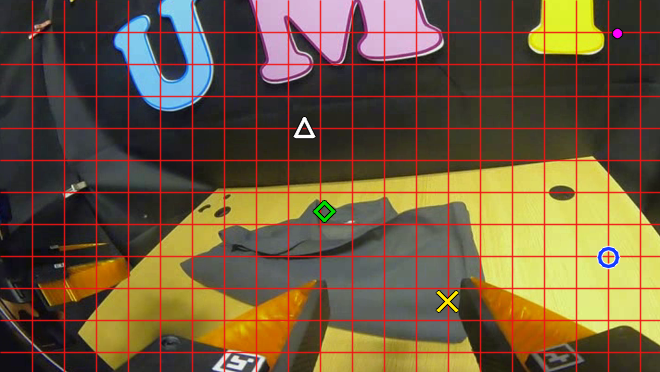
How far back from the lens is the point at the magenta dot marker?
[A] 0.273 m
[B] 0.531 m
[A] 0.273 m
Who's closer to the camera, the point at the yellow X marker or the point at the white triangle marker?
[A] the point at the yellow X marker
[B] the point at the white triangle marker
[A] the point at the yellow X marker
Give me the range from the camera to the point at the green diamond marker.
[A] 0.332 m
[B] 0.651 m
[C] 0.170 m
[B] 0.651 m
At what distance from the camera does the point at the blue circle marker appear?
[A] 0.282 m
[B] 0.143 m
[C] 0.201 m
[A] 0.282 m
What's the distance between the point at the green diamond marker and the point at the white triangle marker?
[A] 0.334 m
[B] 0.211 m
[B] 0.211 m
